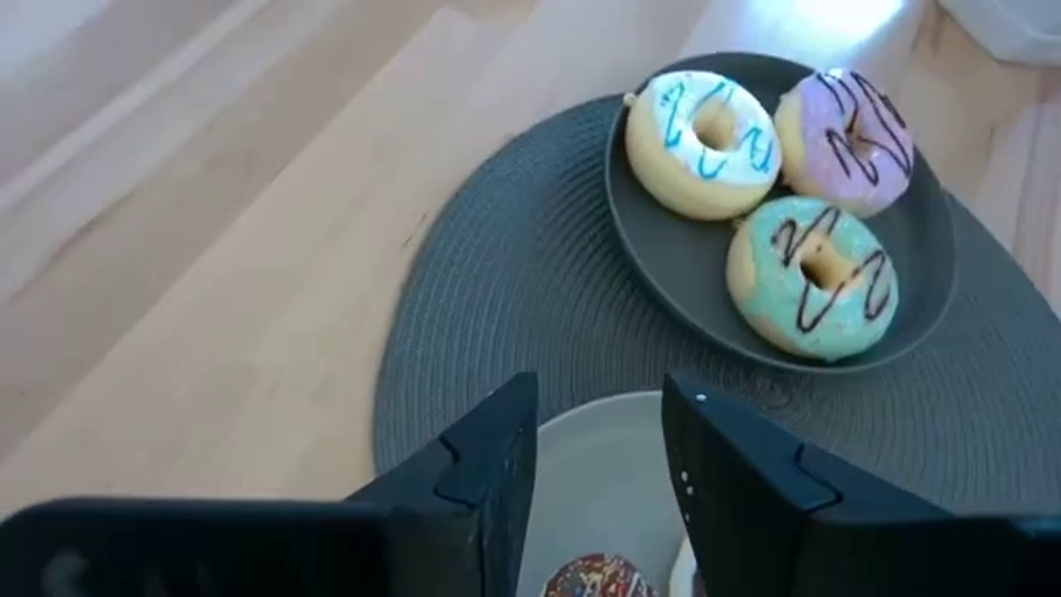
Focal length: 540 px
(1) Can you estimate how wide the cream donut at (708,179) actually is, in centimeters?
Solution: 8.1cm
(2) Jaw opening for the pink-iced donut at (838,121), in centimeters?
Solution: 8.0cm
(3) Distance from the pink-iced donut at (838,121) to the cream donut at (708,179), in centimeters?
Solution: 8.3cm
